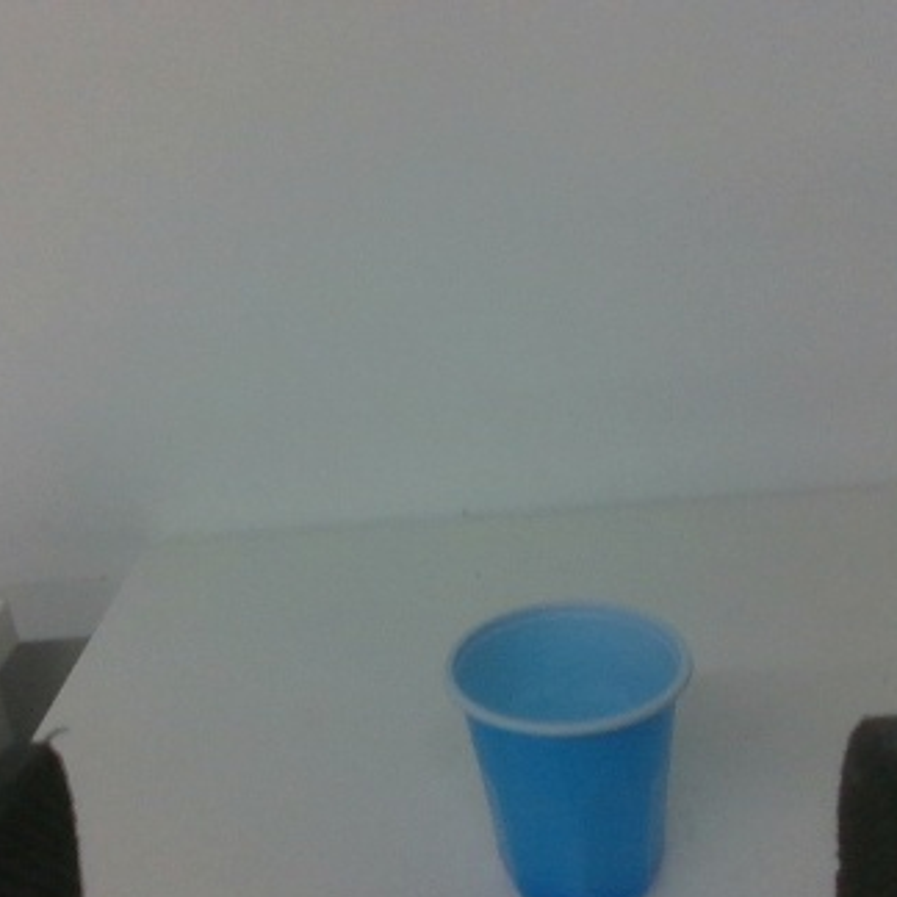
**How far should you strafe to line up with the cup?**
37 mm right

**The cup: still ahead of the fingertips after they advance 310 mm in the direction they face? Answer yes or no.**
no

